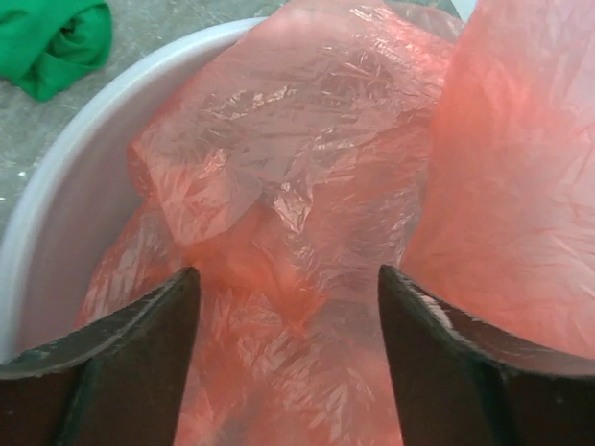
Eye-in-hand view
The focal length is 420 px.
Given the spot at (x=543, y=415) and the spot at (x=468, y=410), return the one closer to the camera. The spot at (x=543, y=415).
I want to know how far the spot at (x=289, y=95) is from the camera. 14.8 centimeters.
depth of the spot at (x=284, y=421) 15.0 centimeters.
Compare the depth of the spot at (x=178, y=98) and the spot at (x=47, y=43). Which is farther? The spot at (x=47, y=43).
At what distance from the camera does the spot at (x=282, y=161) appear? 14.6 centimeters.
